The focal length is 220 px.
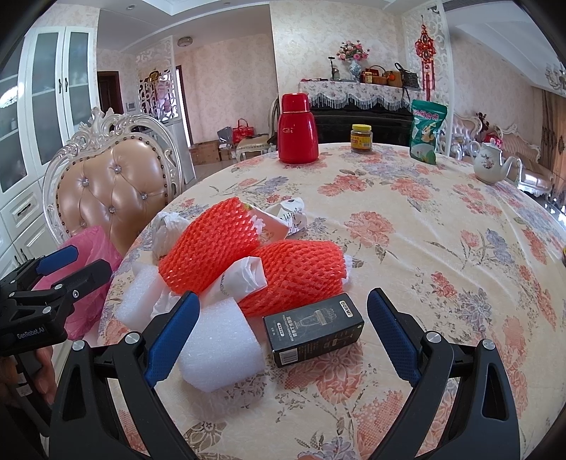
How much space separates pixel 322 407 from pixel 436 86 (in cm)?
287.0

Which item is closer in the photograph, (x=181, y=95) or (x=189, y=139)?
(x=181, y=95)

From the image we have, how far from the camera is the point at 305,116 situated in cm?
61.6

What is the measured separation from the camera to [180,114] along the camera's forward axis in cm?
273.7

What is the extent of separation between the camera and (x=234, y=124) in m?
3.67

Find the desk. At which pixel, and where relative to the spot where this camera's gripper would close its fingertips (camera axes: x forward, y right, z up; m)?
(407, 226), offset (0.221, 0.221, 0.049)

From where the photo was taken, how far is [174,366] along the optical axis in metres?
0.17

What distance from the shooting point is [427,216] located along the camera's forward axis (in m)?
0.38

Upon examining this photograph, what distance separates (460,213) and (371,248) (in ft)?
0.91

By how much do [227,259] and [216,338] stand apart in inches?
3.84

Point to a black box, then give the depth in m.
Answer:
[313, 329], 0.170 m

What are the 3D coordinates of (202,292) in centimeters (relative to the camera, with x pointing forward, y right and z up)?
(22.1, -9.0, -6.4)

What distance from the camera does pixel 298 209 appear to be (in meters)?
0.34

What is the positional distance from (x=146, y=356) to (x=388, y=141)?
274.4 centimetres

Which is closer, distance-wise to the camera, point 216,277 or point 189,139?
point 216,277

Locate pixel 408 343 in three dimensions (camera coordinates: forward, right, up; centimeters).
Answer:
(6.8, 4.9, -4.3)

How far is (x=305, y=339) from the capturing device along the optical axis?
0.534 feet

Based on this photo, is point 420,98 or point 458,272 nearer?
point 458,272

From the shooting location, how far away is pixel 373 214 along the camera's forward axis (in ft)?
1.30
